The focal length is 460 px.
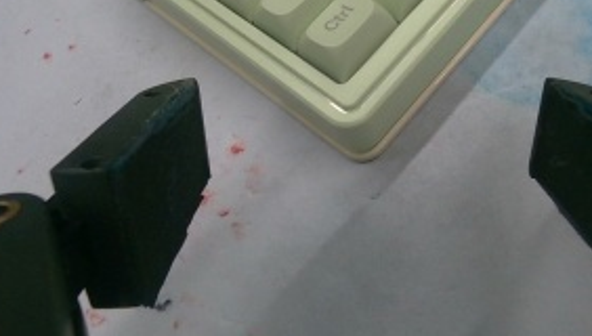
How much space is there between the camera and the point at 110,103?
0.18m

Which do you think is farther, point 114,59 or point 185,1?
point 114,59

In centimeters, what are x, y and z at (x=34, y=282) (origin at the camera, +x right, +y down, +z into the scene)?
(-3.2, 1.4, 6.2)

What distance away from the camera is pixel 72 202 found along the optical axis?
7.5 centimetres

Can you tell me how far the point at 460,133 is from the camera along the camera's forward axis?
122 millimetres

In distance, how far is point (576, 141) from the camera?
0.08 metres

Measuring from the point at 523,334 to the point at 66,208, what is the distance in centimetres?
9.5

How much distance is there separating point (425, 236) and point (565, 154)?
42 mm

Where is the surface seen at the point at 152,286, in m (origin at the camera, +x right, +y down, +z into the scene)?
(-0.024, 0.020, 0.083)

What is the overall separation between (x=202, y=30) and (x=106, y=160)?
0.282 ft

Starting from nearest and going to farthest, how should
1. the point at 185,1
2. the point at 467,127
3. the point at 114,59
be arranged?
the point at 467,127 → the point at 185,1 → the point at 114,59

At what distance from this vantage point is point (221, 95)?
0.16 metres

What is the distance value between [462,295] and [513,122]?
4.8 centimetres

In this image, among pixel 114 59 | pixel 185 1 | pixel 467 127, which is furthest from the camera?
pixel 114 59

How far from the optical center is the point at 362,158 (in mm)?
128

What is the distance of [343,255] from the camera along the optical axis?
122 mm

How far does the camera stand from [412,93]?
0.12 m

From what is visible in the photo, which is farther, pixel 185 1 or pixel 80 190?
pixel 185 1

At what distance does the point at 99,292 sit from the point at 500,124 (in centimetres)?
10.1

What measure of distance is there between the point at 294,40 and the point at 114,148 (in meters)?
0.06

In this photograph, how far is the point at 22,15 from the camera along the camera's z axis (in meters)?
0.22

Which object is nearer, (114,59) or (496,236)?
(496,236)

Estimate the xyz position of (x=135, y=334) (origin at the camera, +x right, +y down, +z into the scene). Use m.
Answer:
(-0.044, 0.046, 0.136)
